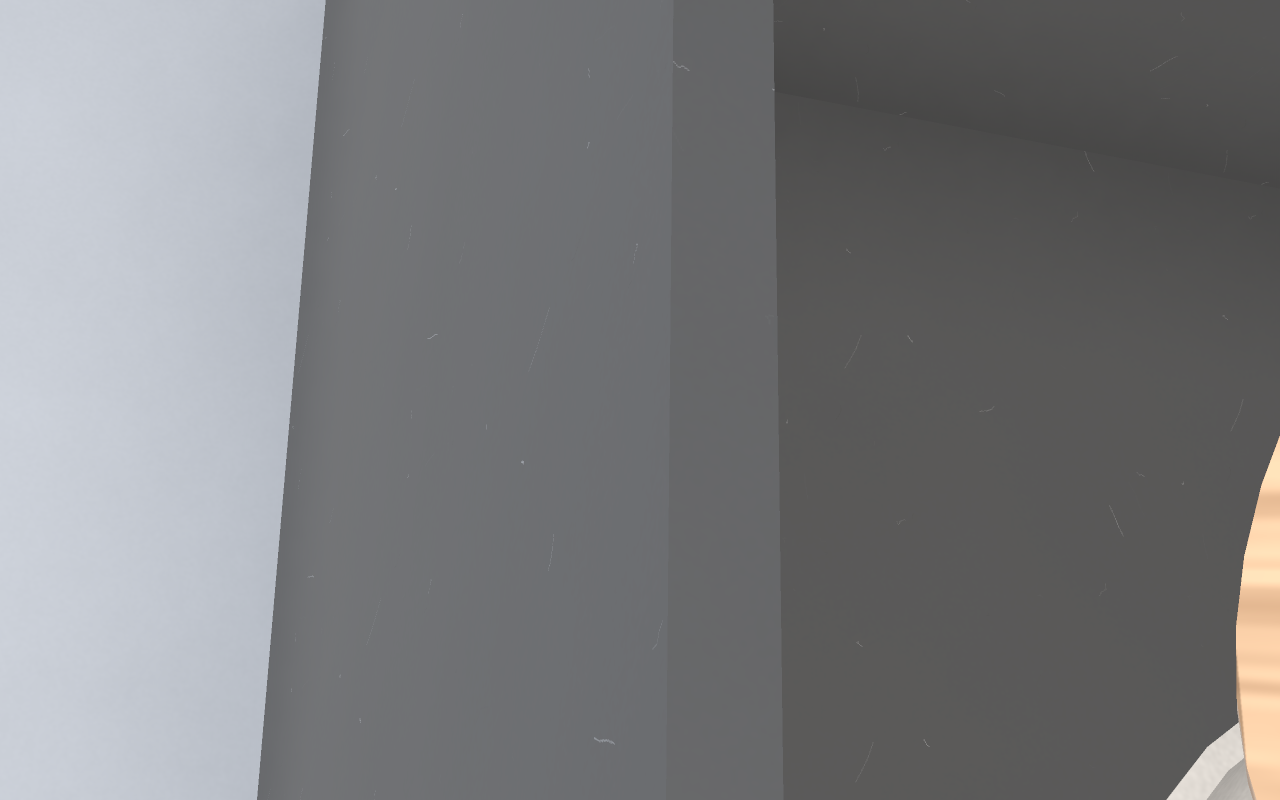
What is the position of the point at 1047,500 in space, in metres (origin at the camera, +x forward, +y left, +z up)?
(0.376, -0.060, -0.015)

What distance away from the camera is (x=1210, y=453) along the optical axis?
1.276ft

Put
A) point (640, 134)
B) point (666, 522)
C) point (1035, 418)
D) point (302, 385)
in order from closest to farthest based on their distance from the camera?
point (666, 522) → point (640, 134) → point (302, 385) → point (1035, 418)

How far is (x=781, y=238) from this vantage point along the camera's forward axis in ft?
1.254

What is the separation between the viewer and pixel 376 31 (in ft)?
1.060

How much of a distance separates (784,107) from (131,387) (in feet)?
0.370

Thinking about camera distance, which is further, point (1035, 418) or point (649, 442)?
point (1035, 418)

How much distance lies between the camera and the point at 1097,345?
0.392m

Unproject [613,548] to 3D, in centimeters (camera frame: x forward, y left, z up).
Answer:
(17.5, 0.2, -1.0)

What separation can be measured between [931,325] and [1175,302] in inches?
1.72

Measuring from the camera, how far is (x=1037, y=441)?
38.0cm

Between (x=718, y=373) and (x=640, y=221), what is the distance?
17 mm

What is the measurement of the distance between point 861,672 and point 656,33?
0.184 metres

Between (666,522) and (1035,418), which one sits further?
(1035,418)

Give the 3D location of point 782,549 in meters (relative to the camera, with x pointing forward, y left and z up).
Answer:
(0.359, -0.020, -0.021)

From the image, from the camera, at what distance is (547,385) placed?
20.1 cm

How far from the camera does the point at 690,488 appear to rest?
164 millimetres

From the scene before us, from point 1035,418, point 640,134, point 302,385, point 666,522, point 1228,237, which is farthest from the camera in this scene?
point 1228,237

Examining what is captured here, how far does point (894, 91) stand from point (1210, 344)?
0.064 m

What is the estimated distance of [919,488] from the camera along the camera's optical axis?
1.215ft

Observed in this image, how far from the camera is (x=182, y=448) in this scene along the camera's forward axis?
1.119 feet
